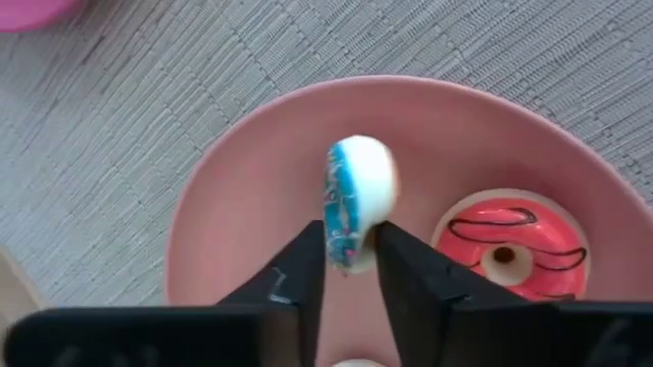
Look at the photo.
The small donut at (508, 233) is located 50 mm from the end effector's fingertips.
